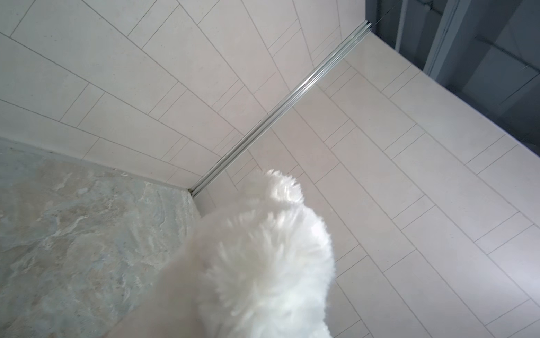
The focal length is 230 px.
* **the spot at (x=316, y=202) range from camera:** 33.3 inches
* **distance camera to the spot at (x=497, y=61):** 107.7 inches
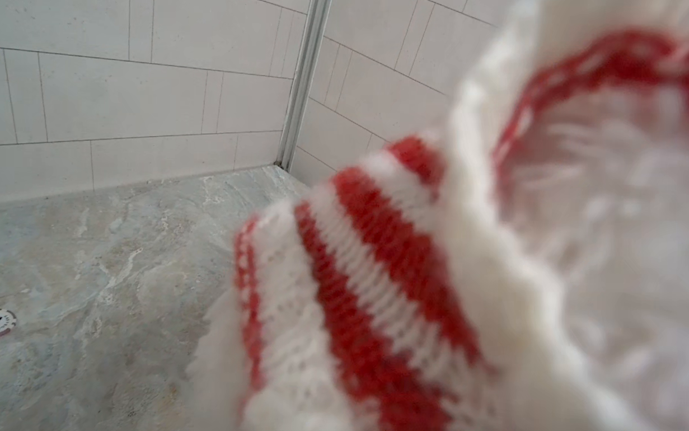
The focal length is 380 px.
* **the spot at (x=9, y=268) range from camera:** 18.6 inches
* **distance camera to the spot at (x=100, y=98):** 25.1 inches
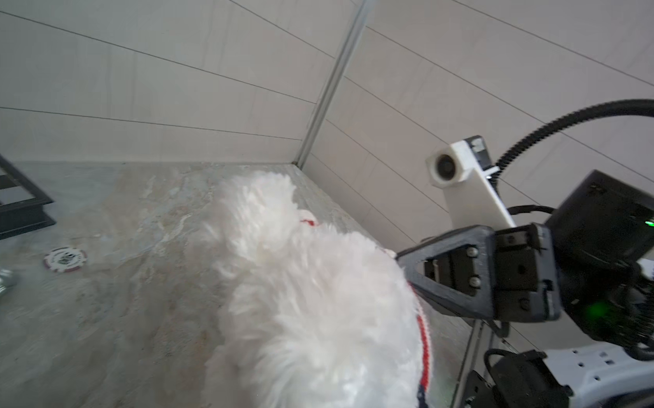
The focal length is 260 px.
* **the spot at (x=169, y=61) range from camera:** 20.7 inches
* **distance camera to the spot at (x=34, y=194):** 13.5 inches
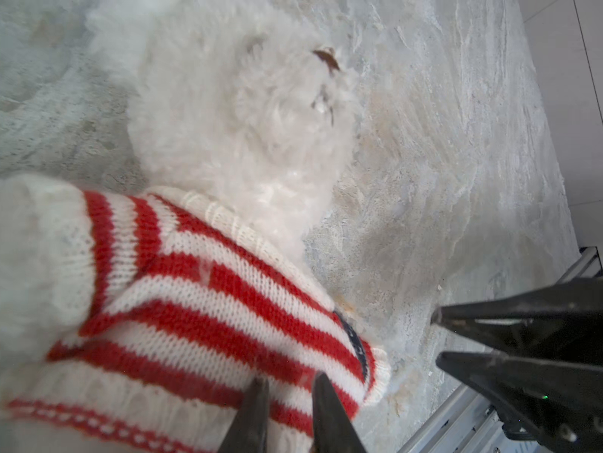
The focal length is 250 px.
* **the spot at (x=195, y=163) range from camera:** 4.0 inches
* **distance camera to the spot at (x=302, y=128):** 3.7 inches
